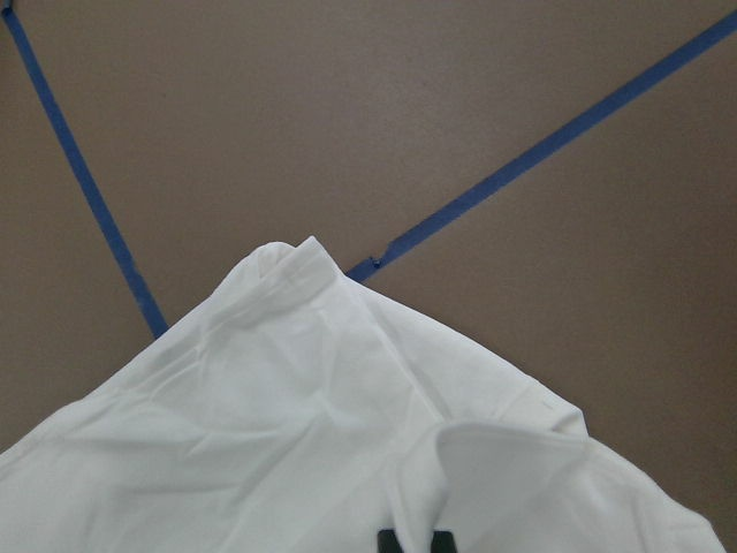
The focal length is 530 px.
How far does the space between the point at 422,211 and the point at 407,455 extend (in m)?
0.13

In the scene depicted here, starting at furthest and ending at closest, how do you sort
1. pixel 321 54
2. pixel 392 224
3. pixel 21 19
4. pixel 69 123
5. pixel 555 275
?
pixel 21 19 → pixel 69 123 → pixel 321 54 → pixel 392 224 → pixel 555 275

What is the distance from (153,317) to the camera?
0.31 m

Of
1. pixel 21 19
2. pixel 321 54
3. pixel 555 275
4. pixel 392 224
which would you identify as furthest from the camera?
pixel 21 19

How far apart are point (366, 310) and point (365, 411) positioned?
5.2 centimetres

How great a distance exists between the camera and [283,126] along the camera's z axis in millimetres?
338

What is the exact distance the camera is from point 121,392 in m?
0.30

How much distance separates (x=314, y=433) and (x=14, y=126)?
0.32 metres

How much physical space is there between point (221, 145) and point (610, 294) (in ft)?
0.81

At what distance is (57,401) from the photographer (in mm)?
311

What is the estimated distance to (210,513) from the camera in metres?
0.27

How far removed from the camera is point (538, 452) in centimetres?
24.6

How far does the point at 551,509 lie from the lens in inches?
9.55

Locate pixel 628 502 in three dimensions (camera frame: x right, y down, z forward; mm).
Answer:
(116, 102, 238)

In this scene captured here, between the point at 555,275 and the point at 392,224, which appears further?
the point at 392,224

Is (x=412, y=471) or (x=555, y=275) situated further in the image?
(x=555, y=275)

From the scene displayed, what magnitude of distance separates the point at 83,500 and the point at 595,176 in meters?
0.32

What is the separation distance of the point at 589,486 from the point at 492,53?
24.6cm

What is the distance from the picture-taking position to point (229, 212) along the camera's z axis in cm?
32.6

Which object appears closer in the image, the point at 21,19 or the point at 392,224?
the point at 392,224

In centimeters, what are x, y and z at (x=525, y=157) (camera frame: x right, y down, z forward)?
(8.8, -6.6, 29.9)

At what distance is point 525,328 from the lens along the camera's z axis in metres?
0.27

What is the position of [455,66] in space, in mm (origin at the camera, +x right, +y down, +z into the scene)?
(52, -128, 326)
